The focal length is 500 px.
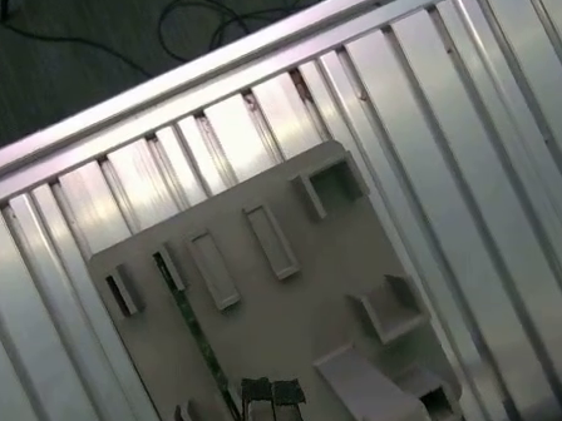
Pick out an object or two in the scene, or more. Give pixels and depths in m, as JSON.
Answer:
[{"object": "grey holder plate", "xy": [279, 318], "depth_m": 0.363}]

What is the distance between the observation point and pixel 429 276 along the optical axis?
0.386 metres

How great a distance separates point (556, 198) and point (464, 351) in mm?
138

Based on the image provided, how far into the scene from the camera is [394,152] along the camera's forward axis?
38.8cm

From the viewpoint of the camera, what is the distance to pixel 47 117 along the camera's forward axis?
1.145 metres

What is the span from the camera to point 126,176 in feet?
1.186

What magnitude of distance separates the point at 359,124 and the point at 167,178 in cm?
15.1

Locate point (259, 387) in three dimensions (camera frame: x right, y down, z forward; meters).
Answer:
(-0.007, 0.057, 0.159)

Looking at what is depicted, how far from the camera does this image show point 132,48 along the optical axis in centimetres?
117.9

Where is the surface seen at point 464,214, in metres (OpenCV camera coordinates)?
(0.139, 0.003, 0.391)

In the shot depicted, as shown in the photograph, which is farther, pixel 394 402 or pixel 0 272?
pixel 0 272

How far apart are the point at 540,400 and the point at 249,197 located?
0.270m

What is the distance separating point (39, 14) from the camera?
45.49 inches

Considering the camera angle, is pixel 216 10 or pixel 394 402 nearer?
pixel 394 402

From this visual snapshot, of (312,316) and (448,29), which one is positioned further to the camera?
(448,29)

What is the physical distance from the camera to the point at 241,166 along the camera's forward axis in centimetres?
37.1

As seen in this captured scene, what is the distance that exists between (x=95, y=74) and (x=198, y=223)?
95.7cm

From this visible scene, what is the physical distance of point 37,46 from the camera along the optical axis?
115.1cm
